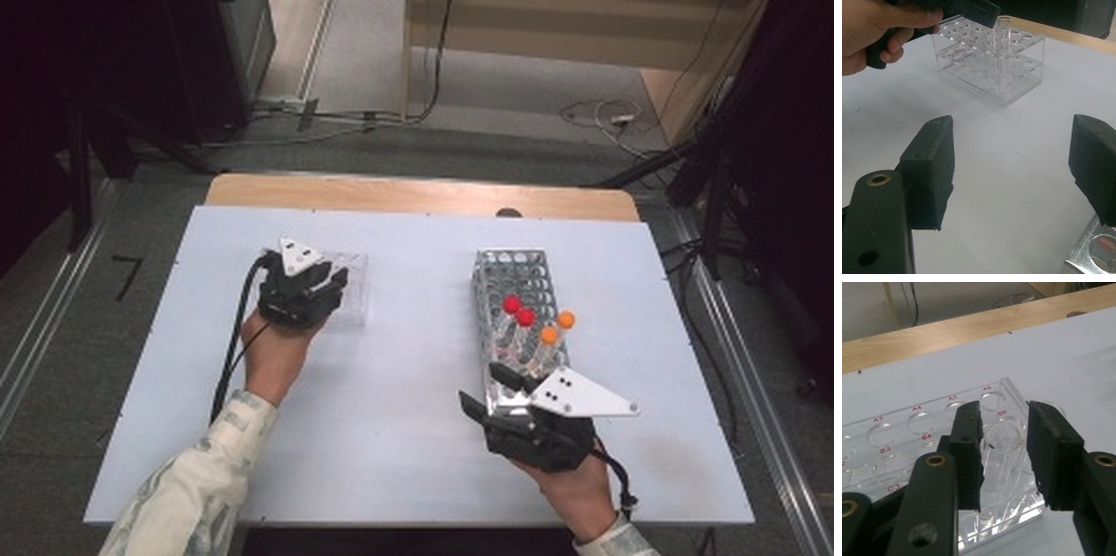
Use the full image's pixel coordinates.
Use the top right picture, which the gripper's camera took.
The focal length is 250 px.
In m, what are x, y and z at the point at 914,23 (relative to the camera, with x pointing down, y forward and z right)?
(-0.106, 0.236, -0.060)

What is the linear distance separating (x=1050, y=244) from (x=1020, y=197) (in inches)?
1.96

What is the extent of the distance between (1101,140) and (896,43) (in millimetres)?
242

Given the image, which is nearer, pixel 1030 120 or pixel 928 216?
pixel 928 216

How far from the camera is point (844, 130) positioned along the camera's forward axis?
0.328m

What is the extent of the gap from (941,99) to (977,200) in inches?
6.95

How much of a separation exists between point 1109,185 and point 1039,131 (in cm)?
22.0

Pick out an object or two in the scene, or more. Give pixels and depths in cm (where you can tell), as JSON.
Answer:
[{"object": "metal rack", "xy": [1106, 244], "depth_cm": 12.2}, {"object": "clear tube", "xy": [1002, 34]}, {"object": "clear acrylic rack", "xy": [993, 56]}]

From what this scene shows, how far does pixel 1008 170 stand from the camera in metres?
0.256

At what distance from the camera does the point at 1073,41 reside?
508mm

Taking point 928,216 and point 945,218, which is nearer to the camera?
point 928,216

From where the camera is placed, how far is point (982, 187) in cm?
24.3

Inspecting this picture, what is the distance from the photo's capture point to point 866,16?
224 millimetres

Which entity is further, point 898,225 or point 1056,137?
point 1056,137

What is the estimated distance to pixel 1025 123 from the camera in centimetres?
30.5

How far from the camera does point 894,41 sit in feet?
0.855

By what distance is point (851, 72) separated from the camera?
0.873 ft

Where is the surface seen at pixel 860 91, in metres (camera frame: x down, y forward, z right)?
(-0.070, 0.395, -0.182)
